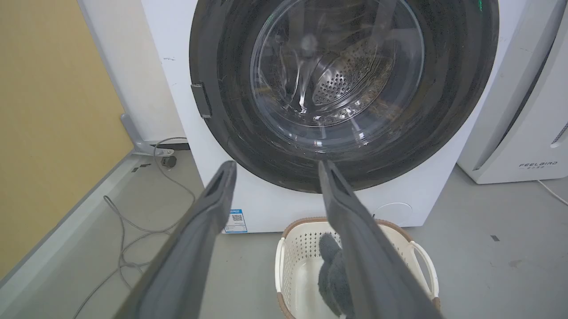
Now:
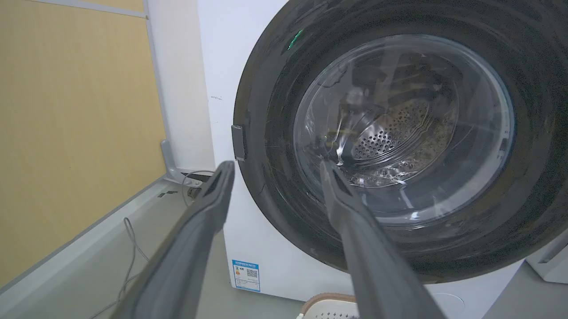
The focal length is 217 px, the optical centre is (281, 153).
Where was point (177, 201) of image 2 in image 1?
[153, 172]
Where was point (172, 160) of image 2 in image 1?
[137, 133]
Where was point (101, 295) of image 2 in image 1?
[102, 266]
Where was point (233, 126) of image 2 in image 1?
[193, 85]
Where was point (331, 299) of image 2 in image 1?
[306, 222]
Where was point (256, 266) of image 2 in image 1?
[240, 210]
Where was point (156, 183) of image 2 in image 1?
[127, 159]
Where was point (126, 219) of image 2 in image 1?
[105, 196]
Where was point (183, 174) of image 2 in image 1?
[152, 146]
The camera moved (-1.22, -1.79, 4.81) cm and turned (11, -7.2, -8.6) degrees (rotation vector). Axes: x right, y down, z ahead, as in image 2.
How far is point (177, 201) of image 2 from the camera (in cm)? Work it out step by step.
Match in image 1: (153, 172)
Lens distortion: small
Corrected for the turn = (153, 172) rotated by (-11, 7.2, 8.6) degrees = (180, 195)
Disparity in y = 195 − 201 = -6 px, too small to triangulate
Depth ≈ 100.6 cm
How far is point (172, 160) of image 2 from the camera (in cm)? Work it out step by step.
Match in image 1: (137, 133)
Lens distortion: small
Corrected for the turn = (137, 133) rotated by (-11, 7.2, 8.6) degrees = (175, 157)
Disparity in x = 175 − 172 = 3 px, too small to triangulate
Depth ≈ 107.1 cm
